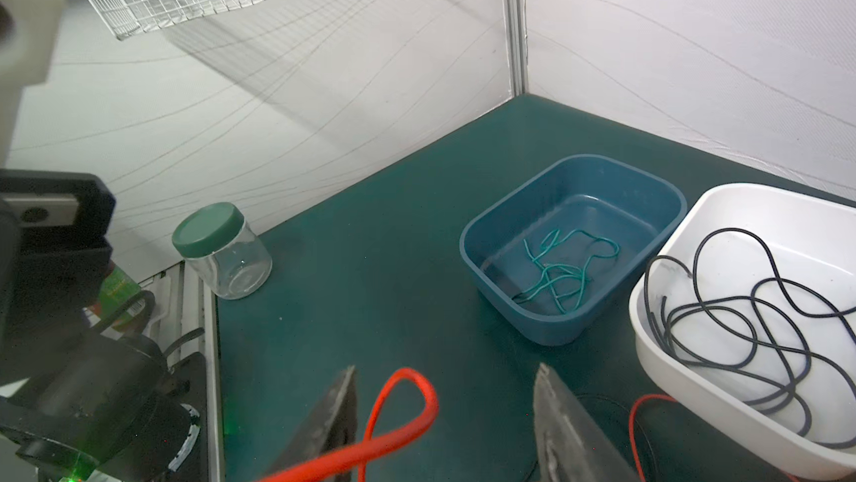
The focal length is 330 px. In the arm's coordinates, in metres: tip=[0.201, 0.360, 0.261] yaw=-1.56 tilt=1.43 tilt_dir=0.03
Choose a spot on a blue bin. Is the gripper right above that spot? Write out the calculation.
Blue bin: at (551, 328)
Where the gripper would land: below the picture
Error right in the picture ≈ 0.069 m
Error up in the picture ≈ 0.137 m
Picture right, in the arm's axes = (cos(yaw), sin(yaw)) = (cos(-1.56), sin(-1.56)) = (0.011, -1.000)
Picture up, in the arm's axes = (-sin(yaw), cos(yaw)) = (1.000, 0.011)
Move = error right × picture right + error up × picture up = 0.069 × (0.011, -1.000) + 0.137 × (1.000, 0.011) = (0.138, -0.067) m
Target = tip + move = (0.201, 0.360) + (0.138, -0.067) = (0.339, 0.293) m
Distance to move = √(0.138² + (-0.067)²) = 0.153 m
Lined up (within 0.02 m)? 0.153 ≥ 0.02, so no
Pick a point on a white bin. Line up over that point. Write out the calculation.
White bin: at (728, 405)
Where the gripper would land: below the picture
Error right in the picture ≈ 0.169 m
Error up in the picture ≈ 0.060 m
Picture right, in the arm's axes = (cos(yaw), sin(yaw)) = (cos(-1.56), sin(-1.56)) = (0.011, -1.000)
Picture up, in the arm's axes = (-sin(yaw), cos(yaw)) = (1.000, 0.011)
Move = error right × picture right + error up × picture up = 0.169 × (0.011, -1.000) + 0.060 × (1.000, 0.011) = (0.062, -0.168) m
Target = tip + move = (0.201, 0.360) + (0.062, -0.168) = (0.263, 0.192) m
Distance to move = √(0.062² + (-0.168)²) = 0.179 m
Lined up before moving (within 0.02 m)? 0.179 ≥ 0.02, so no
